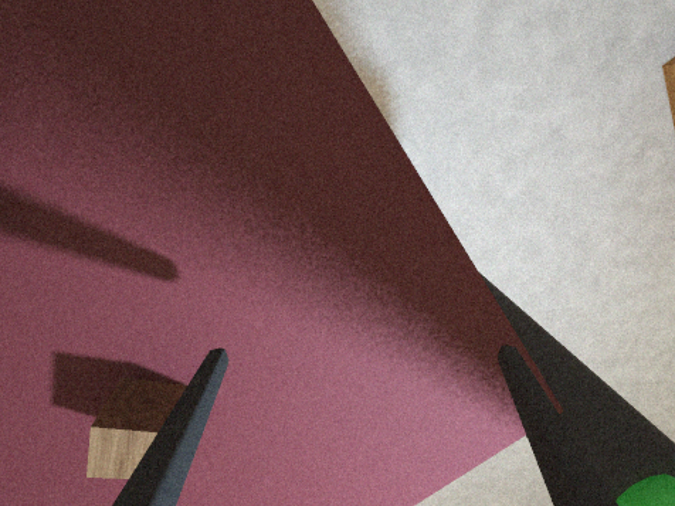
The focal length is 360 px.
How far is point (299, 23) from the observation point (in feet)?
0.413

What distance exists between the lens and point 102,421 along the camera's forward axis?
0.472 feet

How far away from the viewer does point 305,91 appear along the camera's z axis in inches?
5.25

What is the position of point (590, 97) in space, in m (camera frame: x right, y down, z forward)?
(0.704, -0.429, 0.965)

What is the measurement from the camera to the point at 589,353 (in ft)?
4.350

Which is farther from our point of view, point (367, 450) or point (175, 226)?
point (367, 450)

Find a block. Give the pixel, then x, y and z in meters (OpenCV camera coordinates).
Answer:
(129, 425), at (-0.082, 0.070, 0.145)

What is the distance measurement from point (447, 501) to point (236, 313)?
6.258 feet

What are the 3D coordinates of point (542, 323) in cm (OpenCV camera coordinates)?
(76.3, 26.3, 124.0)

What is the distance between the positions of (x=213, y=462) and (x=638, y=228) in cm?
146.2

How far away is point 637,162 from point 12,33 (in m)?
1.401

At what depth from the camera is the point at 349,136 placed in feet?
0.460

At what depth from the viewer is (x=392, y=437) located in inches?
8.00

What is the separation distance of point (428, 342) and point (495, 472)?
181.4 centimetres

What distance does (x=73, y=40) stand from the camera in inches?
4.81

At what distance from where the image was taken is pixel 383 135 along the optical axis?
14.1 cm
